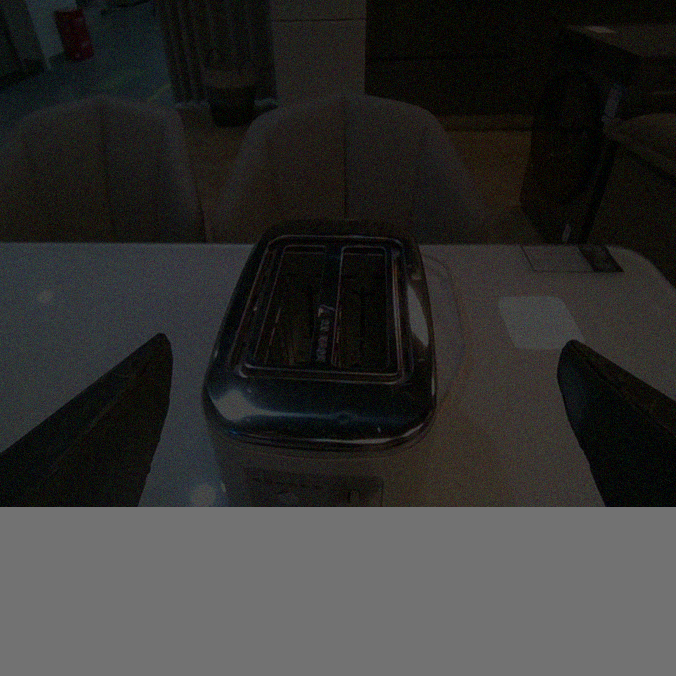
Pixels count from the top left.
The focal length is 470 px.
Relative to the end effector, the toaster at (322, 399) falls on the left.
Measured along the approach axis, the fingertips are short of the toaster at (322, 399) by 12.6 centimetres.
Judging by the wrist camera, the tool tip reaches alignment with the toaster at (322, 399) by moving down.
